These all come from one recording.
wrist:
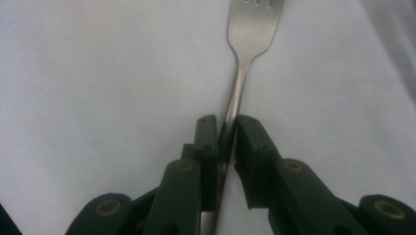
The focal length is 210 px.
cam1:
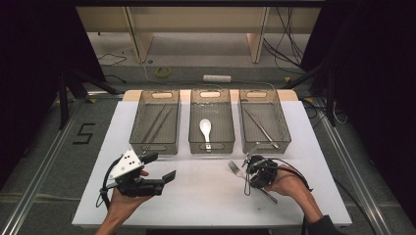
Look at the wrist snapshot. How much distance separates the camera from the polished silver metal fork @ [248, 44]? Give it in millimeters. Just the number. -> 105
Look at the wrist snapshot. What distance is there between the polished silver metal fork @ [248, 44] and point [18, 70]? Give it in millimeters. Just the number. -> 119
